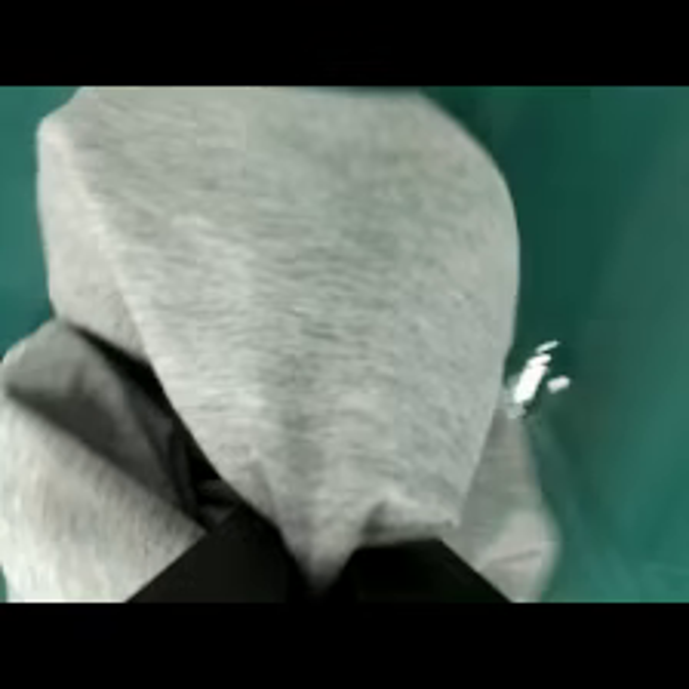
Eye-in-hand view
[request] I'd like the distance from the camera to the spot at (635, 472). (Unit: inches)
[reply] 9.5 inches, roughly.
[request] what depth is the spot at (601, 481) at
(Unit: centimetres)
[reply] About 24.3 centimetres from the camera.
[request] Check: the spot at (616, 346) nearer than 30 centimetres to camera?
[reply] yes
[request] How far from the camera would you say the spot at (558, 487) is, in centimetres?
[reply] I'd say 24.5 centimetres.
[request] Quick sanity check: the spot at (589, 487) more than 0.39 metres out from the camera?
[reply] no
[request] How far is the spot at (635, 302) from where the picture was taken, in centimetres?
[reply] It's 21.6 centimetres away.
